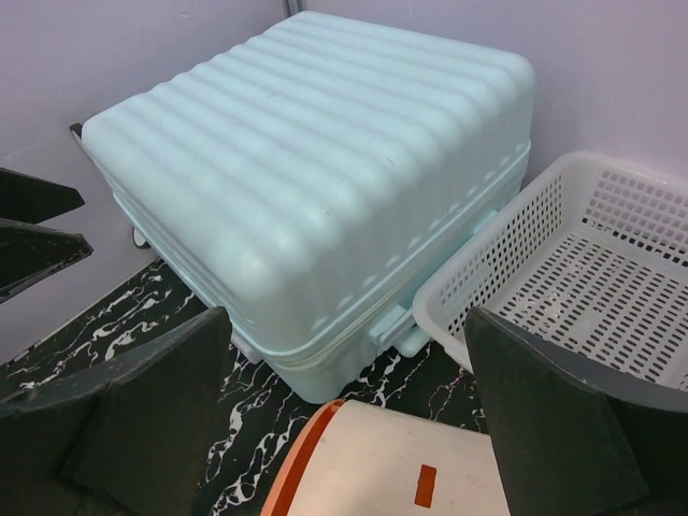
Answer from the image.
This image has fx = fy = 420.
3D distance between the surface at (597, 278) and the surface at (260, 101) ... 0.46 m
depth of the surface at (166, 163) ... 0.41 m
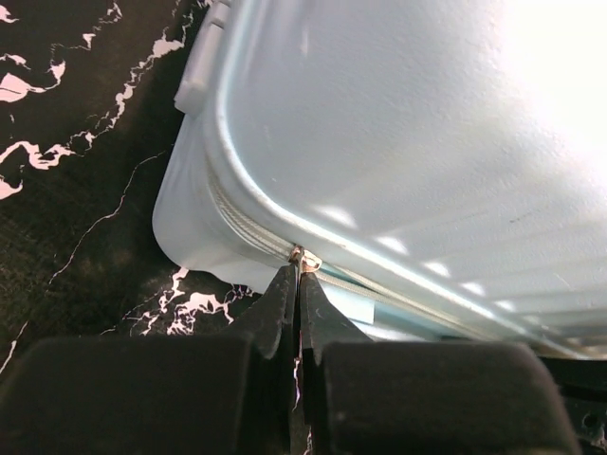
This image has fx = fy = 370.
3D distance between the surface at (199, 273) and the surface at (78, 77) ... 0.15 m
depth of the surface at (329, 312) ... 0.10 m
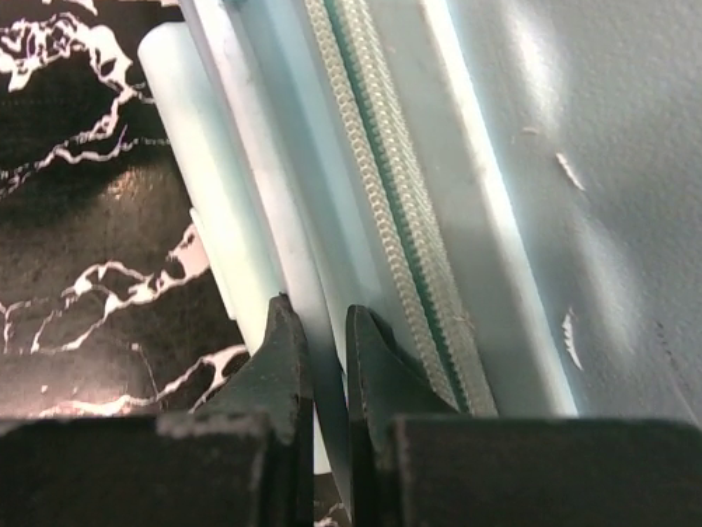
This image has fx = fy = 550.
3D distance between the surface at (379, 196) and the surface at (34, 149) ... 0.15 m
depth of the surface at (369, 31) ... 0.11 m
